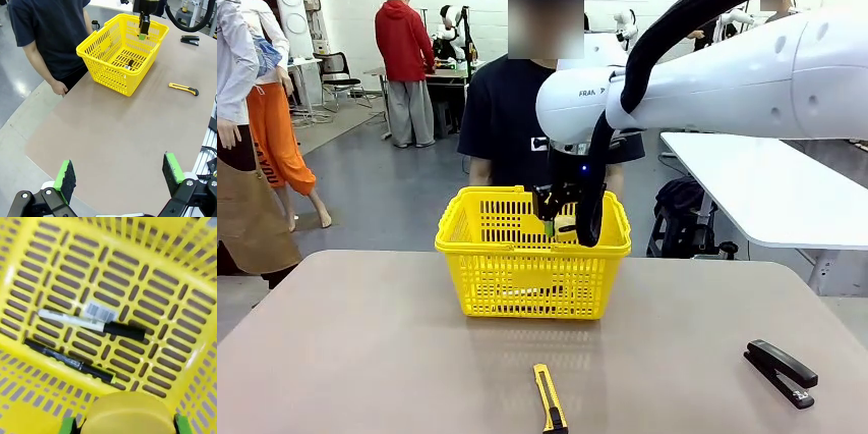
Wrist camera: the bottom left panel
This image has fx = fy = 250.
Query: Estimate how far from the lens the pen at (69,362) is. Report lengths in centimeters.
Result: 31.1 cm
Query: How much distance separates the camera from the spot at (62,395) (centimeters)?
Result: 28.1 cm
Query: From the camera, how far is the marker at (88,322) (centimeters)?
Result: 29.8 cm
Query: I want to know how far the spot at (81,363) is from the camera. Report lengths in centimeters.
Result: 31.2 cm
Query: am i right that the spot at (113,253) is further from camera than the spot at (0,218)
Result: Yes
Query: Looking at this photo, what's the depth of the spot at (158,362) (centimeters)?
Result: 30.8 cm
Query: Estimate the real-world distance between the marker at (88,322) and the spot at (0,218). Report lengths in centimeters.
Result: 16.3 cm
